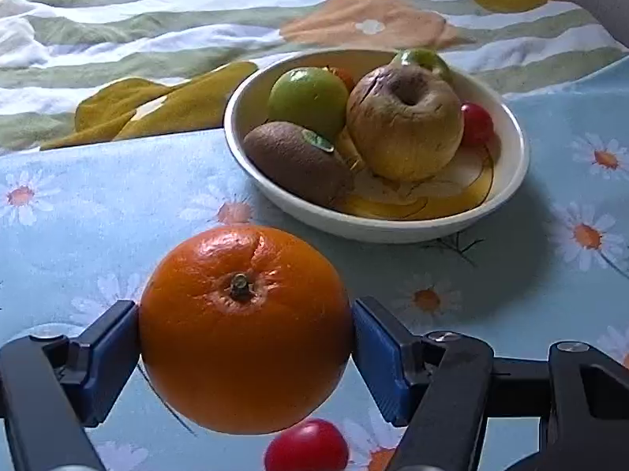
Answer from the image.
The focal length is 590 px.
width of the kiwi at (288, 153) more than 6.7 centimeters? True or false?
false
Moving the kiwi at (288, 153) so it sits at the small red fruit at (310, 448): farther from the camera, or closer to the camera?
closer
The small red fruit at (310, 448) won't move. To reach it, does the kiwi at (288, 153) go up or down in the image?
down
